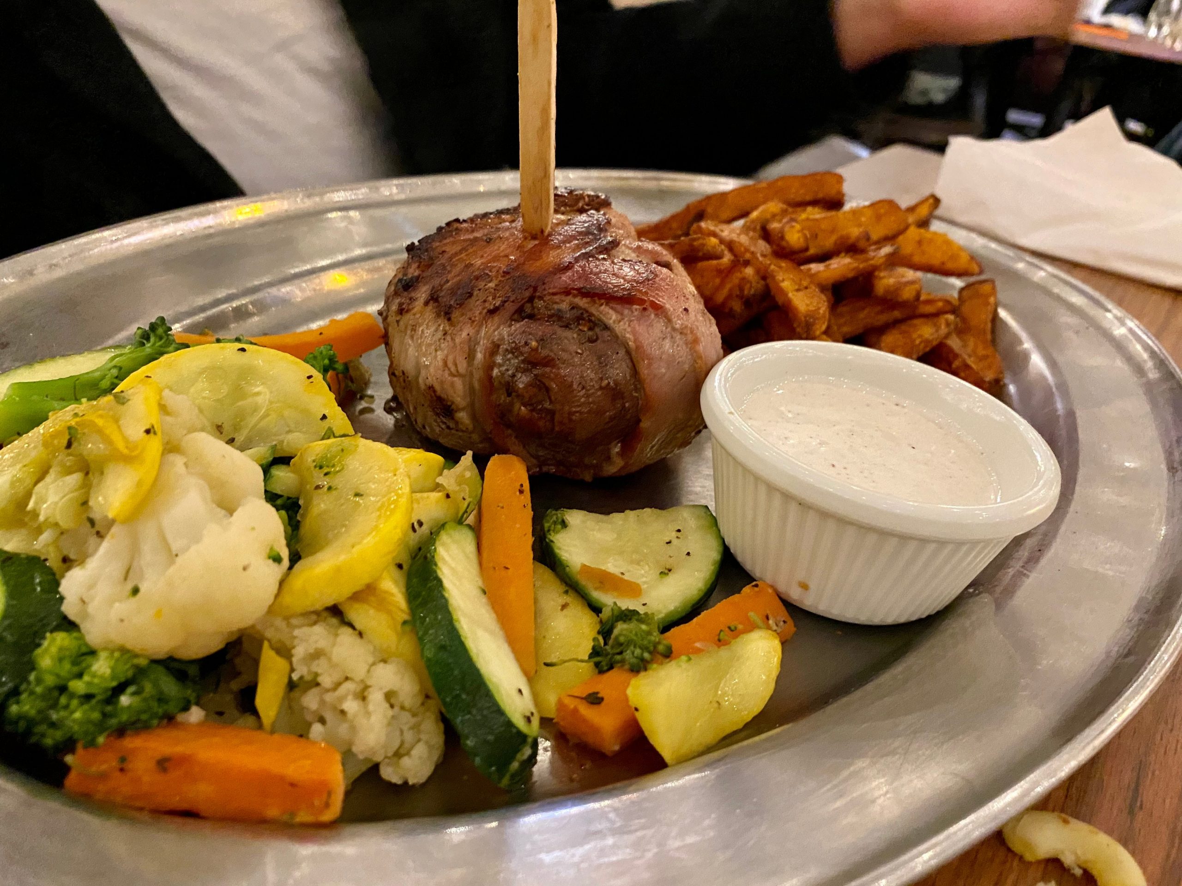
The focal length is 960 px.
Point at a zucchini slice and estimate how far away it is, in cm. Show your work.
Location: (473, 658)
Edge pixels: (433, 538), (515, 786)
Apparent size = √((515 − 433)² + (786 − 538)²) = 261 px
Real size ≈ 4.5 cm
Depth = focal length × real size / apparent size = 960 × 4.5 / 261 = 16.6 cm
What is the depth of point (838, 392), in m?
0.23
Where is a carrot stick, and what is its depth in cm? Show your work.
Location: (214, 773)
Edge pixels: (70, 763), (344, 782)
Apparent size = √((344 − 70)² + (782 − 763)²) = 275 px
Real size ≈ 4.4 cm
Depth = focal length × real size / apparent size = 960 × 4.4 / 275 = 15.4 cm
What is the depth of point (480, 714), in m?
0.16
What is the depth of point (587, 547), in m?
0.21
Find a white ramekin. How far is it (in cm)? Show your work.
Location: (858, 522)
Edge pixels: (716, 462), (1039, 522)
Apparent size = √((1039 − 716)² + (522 − 462)²) = 329 px
Real size ≈ 6.9 cm
Depth = focal length × real size / apparent size = 960 × 6.9 / 329 = 20.1 cm
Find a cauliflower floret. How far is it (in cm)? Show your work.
Location: (184, 559)
Edge pixels: (102, 646), (260, 471)
Apparent size = √((260 − 102)² + (646 − 471)²) = 236 px
Real size ≈ 3.9 cm
Depth = focal length × real size / apparent size = 960 × 3.9 / 236 = 15.9 cm
